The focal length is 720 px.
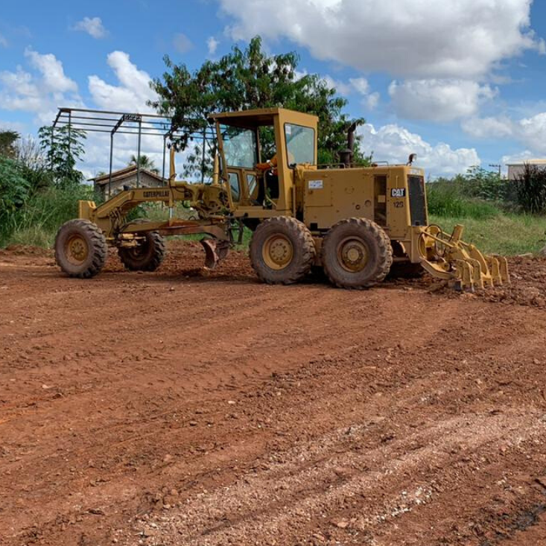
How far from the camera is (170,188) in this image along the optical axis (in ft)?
38.7

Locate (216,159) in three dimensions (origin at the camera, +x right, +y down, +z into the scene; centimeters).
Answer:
(-90, -181, 1147)

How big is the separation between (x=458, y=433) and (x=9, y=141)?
29.4 metres

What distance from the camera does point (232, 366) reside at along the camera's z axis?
606 cm

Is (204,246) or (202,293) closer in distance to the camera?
(202,293)

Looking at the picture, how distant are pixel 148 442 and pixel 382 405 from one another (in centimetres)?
171

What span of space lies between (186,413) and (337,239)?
579cm

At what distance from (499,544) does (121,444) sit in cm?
218

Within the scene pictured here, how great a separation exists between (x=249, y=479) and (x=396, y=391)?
6.42 feet

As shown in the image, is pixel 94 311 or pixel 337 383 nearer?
pixel 337 383

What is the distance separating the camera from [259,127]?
11.3 meters

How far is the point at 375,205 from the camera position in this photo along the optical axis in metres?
10.7

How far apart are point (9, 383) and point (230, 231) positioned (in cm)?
648

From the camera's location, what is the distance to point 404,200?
1039 cm

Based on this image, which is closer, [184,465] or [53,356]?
[184,465]

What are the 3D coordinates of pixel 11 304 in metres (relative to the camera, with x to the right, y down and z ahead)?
(-3.24, 0.39, 8.99)

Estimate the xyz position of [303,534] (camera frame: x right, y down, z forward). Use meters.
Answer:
(0.14, 1.17, 3.27)

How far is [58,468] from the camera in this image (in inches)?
154

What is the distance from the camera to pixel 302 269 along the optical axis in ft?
34.3

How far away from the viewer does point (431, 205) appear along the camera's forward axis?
27150mm

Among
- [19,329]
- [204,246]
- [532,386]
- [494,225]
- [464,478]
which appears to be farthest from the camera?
[494,225]

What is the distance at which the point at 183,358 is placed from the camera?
247 inches

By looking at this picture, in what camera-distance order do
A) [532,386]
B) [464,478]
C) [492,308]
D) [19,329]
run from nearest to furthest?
1. [464,478]
2. [532,386]
3. [19,329]
4. [492,308]
